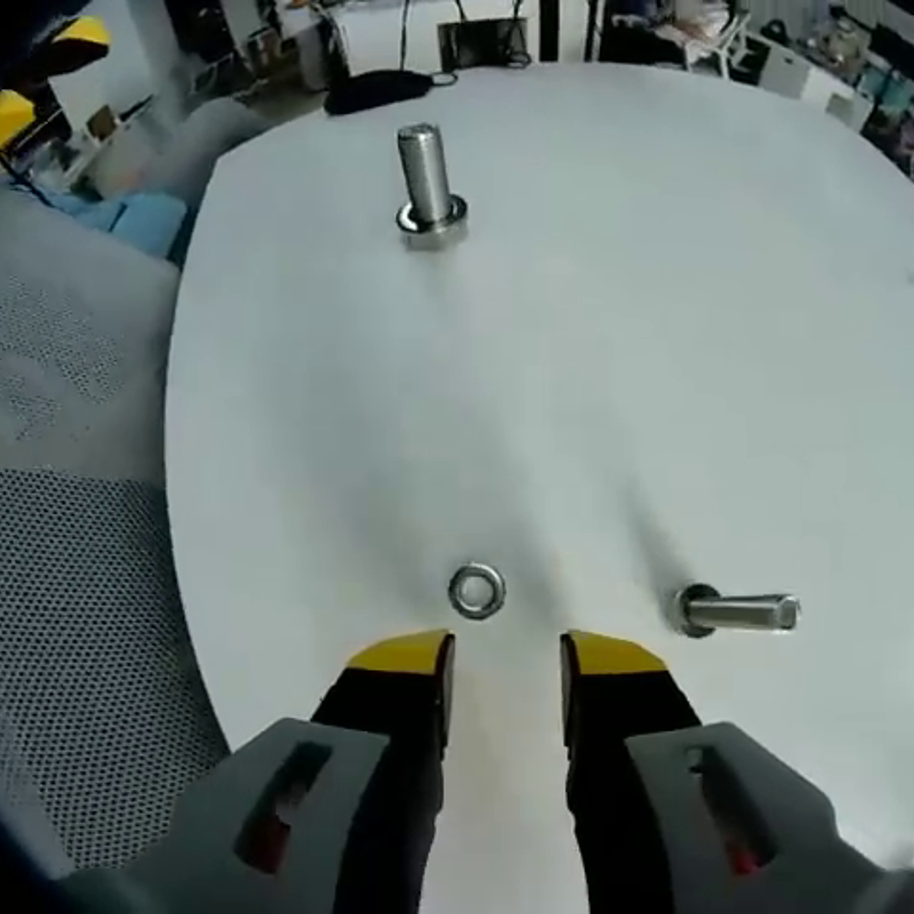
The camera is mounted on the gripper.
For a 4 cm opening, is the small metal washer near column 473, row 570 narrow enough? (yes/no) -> Yes.
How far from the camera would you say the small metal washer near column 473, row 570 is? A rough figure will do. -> Around 13 cm.
